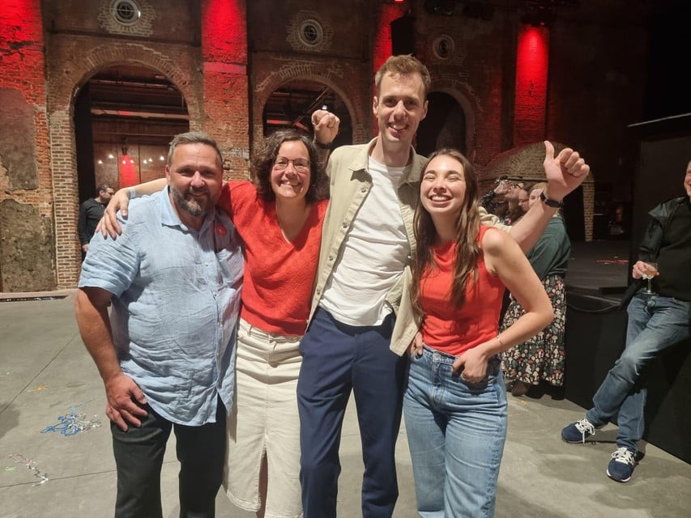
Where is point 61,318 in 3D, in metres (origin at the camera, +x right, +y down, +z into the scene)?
(-4.28, 0.90, 6.75)

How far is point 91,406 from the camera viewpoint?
3850mm

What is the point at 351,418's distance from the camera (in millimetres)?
3721

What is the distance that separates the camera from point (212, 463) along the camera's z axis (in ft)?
6.23

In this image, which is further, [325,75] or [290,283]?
[325,75]

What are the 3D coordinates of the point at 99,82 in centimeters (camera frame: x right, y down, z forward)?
(-778, -557, 1418)

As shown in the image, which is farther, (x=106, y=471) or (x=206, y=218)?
(x=106, y=471)

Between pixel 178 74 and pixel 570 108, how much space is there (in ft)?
32.8

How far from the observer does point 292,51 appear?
9.91 metres

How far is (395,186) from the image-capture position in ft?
6.40

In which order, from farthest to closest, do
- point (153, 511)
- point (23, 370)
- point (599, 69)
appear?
point (599, 69), point (23, 370), point (153, 511)

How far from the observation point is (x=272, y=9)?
973cm

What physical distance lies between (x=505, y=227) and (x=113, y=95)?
58.3 feet

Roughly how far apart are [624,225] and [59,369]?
47.2ft

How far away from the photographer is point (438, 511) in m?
1.76

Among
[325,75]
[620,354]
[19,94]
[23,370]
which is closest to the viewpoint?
[620,354]

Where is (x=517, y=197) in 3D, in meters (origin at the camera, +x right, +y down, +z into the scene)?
(1.63, -0.58, 4.25)

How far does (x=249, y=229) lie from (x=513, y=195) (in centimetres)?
308

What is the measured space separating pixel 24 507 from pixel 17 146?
26.7 ft

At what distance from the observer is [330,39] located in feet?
33.1

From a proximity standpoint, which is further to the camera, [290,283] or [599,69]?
[599,69]

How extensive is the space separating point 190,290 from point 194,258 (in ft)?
0.41

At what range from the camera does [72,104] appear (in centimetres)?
887
